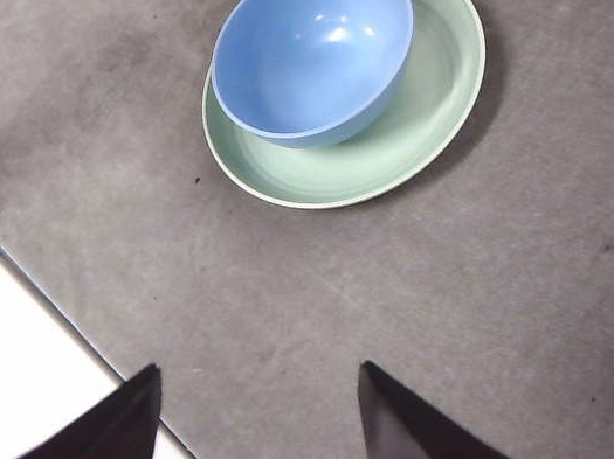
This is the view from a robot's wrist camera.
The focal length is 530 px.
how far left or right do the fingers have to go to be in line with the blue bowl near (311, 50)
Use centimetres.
4.1 to the right
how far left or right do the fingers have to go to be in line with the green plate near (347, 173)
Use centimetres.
6.3 to the right
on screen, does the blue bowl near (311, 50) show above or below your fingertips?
above
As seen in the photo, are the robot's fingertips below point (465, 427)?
no
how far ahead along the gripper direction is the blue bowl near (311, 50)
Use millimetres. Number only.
321
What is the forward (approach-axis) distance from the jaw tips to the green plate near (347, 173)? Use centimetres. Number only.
25.9
